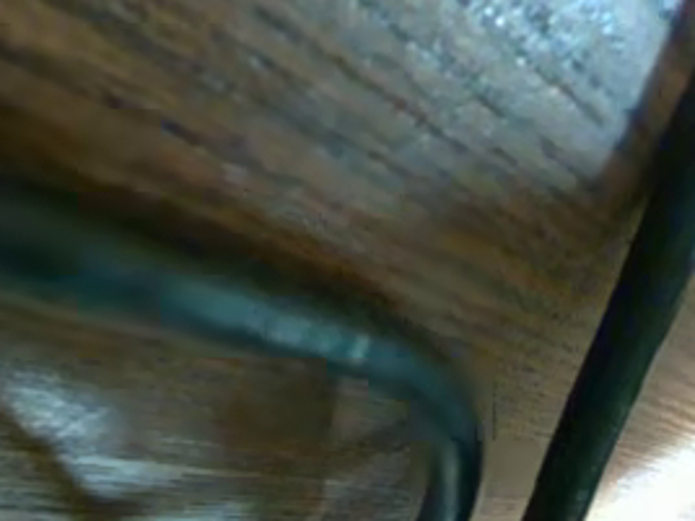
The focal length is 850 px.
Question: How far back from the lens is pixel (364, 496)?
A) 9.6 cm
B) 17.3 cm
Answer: A

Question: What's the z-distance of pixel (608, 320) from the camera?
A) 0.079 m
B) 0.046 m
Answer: A

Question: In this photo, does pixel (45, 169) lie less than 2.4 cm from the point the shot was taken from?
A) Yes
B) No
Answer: B

